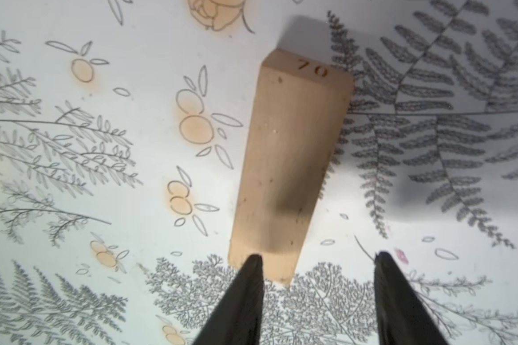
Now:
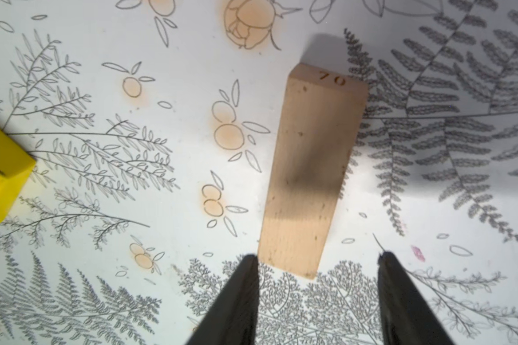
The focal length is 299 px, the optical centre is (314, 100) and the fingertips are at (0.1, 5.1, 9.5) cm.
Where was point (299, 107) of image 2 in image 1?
[274, 100]
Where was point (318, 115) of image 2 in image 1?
[295, 110]
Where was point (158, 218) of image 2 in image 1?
[120, 215]
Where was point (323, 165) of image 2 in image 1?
[301, 165]
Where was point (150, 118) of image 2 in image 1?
[105, 106]
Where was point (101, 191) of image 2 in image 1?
[55, 185]
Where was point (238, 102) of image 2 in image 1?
[206, 91]
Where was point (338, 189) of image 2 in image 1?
[317, 189]
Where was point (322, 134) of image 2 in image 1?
[300, 131]
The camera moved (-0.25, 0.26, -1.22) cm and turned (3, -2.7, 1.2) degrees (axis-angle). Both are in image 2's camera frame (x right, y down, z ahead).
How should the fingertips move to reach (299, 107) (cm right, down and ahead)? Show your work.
In image 1: (274, 100)
Lens distortion: small
With the camera's turn undone = (274, 100) rotated by (-3, 2.7, -1.2) degrees = (288, 116)
Disparity in x = 288 − 299 = -11 px
Pixels from centre = 288 − 314 = -26 px
Depth = (focal length × move right − pixels from centre × move ahead) / disparity = (299 × (-0.25) − (-26) × (-1.22)) / (-11) = (-74.75 − 31.72) / (-11) = -106.47 / (-11) = 9.7 cm
Right of the camera = (x − centre x) × depth / focal length = (299 − 314) × 9.7 / 299 = -0.5 cm
Down from the camera = (y − centre y) × depth / focal length = (107 − 100) × 9.7 / 299 = 0.2 cm
From the fingertips = (right, down, depth) − fingertips = (-0.5, 0.2, 9.7) − (0.1, 5.1, 9.5) = (-0.6, -4.9, 0.2) cm
Between the fingers? no
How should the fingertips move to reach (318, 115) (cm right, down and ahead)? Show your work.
In image 1: (295, 110)
Lens distortion: small
With the camera's turn undone = (295, 110) rotated by (-3, 2.7, -1.2) degrees = (309, 126)
Disparity in y = 126 − 115 = 11 px
Pixels from centre = 126 − 100 = 26 px
Depth = (focal length × move down − pixels from centre × move ahead) / disparity = (299 × 0.26 − 26 × (-1.22)) / 11 = (77.74 − (-31.72)) / 11 = 109.46 / 11 = 10.0 cm
Right of the camera = (x − centre x) × depth / focal length = (318 − 314) × 10.0 / 299 = 0.1 cm
Down from the camera = (y − centre y) × depth / focal length = (115 − 100) × 10.0 / 299 = 0.5 cm
From the fingertips = (right, down, depth) − fingertips = (0.1, 0.5, 10.0) − (0.1, 5.1, 9.5) = (0.0, -4.6, 0.5) cm
Between the fingers? no
